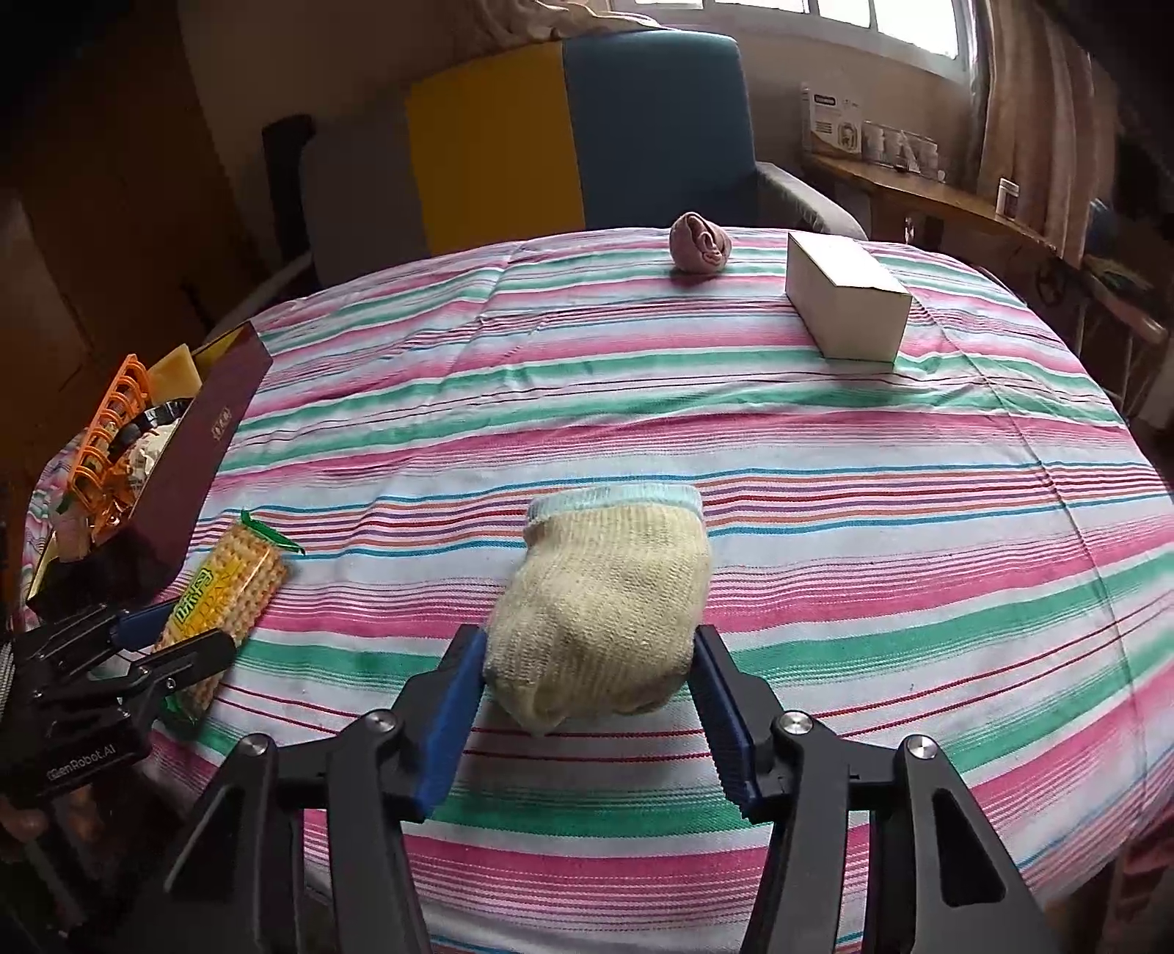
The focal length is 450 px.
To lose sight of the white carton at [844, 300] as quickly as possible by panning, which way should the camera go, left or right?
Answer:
Left.
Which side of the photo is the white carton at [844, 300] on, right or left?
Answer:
Right.
